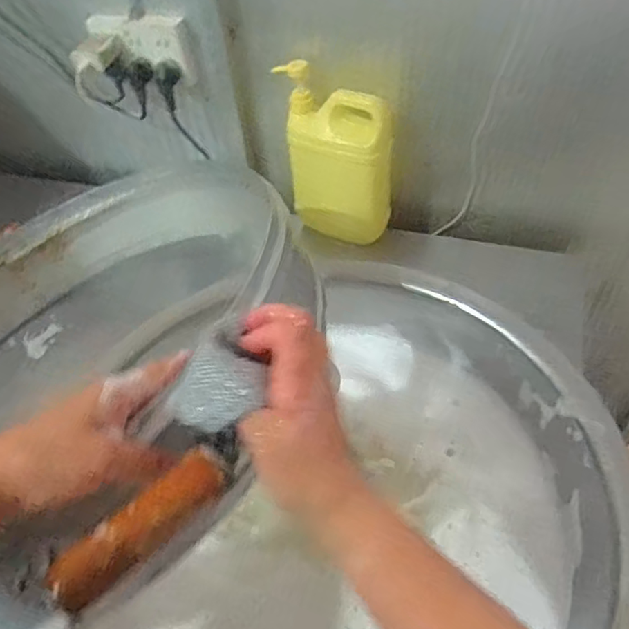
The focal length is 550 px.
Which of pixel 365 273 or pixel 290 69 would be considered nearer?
pixel 365 273

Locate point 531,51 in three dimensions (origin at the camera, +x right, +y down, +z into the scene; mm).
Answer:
(249, -302, 634)

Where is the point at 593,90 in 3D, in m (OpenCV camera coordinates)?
(0.337, -0.270, 0.668)

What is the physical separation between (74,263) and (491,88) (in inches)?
23.94

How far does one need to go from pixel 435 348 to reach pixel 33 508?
436 mm

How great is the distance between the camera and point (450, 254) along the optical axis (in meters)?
0.897

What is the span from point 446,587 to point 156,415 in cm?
19.8

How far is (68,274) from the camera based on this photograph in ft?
2.619

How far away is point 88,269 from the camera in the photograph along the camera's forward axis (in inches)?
31.76

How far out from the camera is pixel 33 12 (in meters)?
0.806

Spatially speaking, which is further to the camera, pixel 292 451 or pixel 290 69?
pixel 290 69

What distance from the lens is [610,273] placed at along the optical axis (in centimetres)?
82.9

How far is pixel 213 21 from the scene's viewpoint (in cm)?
72.3

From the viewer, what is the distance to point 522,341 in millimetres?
535

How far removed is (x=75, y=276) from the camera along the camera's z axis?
0.804 metres

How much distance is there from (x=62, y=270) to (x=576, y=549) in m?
0.717

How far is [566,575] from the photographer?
45.9 centimetres

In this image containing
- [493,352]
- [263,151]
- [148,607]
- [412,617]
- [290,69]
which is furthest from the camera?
[263,151]

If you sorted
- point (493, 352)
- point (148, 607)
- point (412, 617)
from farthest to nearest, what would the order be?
point (493, 352)
point (148, 607)
point (412, 617)

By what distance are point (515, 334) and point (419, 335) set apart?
0.382 ft

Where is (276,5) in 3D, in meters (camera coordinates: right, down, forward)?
(-0.047, -0.386, 0.692)

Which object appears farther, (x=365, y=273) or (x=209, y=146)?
(x=209, y=146)

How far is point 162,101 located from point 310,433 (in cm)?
66.8
